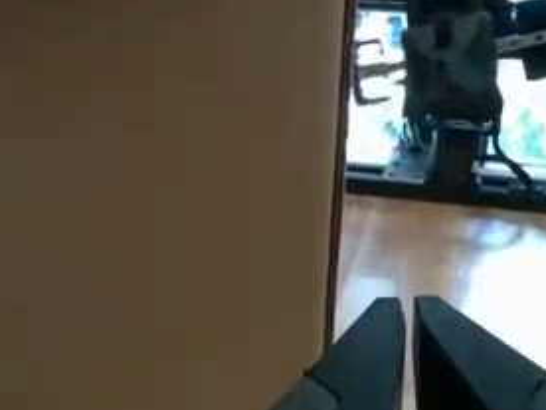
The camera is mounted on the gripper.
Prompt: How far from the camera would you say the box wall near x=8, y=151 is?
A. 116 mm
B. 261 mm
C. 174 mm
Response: C.

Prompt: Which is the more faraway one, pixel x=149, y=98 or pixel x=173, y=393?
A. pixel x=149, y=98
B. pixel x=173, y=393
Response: B.

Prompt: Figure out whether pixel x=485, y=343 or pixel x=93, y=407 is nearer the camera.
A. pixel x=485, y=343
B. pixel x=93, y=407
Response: A.

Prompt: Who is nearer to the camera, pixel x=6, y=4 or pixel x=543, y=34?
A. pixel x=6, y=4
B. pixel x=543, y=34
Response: A.

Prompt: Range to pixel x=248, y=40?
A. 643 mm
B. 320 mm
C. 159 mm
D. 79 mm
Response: C.

